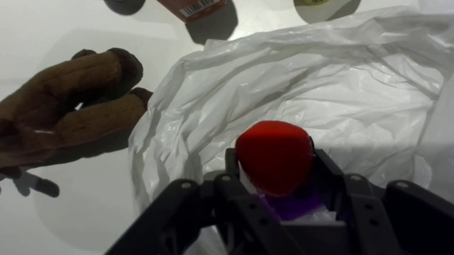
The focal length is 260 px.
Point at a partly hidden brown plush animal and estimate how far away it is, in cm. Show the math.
Position in the image: (44, 126)
Opposite edges: (51, 66), (81, 143)
Apparent span = √((81 - 51)² + (143 - 66)²) = 83 px
Physical span ≈ 6.2 cm
Depth = focal length · physical span / apparent span = 260 · 6.2 / 83 = 19.4 cm
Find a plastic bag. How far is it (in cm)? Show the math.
Position in the image: (344, 76)
Opposite edges: (148, 109), (436, 102)
Apparent span = √((436 - 148)² + (109 - 102)²) = 288 px
Physical span ≈ 22.0 cm
Depth = focal length · physical span / apparent span = 260 · 22.0 / 288 = 19.9 cm
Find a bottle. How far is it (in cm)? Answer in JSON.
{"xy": [191, 10], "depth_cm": 19.8}
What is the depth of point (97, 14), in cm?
24.9
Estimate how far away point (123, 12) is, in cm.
24.4
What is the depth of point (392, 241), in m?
0.08
